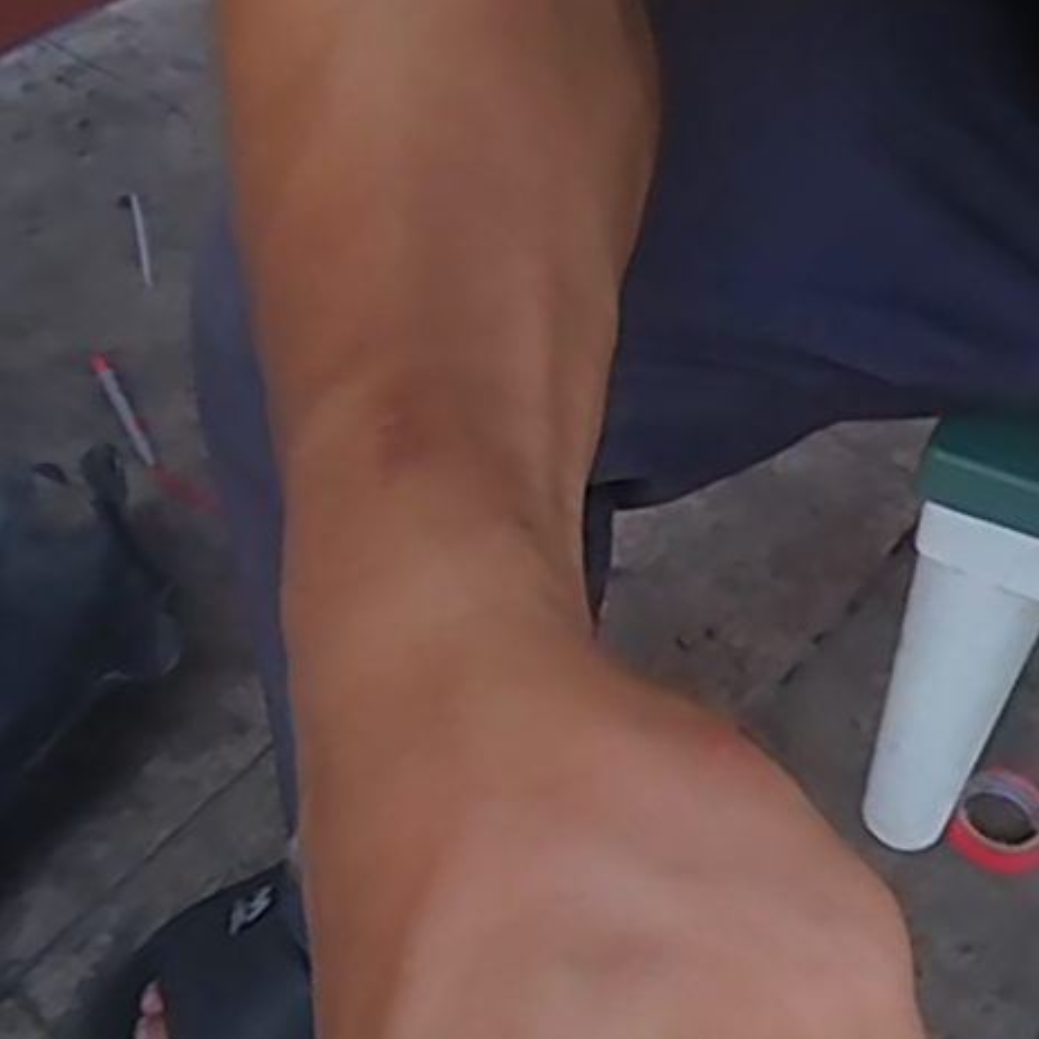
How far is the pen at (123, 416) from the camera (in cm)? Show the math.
Edges: (95, 355), (153, 467)
Real span across the view ≈ 9.0 cm
Span in pixels = √((153 − 95)² + (467 − 355)²) = 126 px
Focal length ≈ 1300 px
Depth = focal length × real span / span in pixels = 1300 × 9.0 / 126 = 92.9 cm
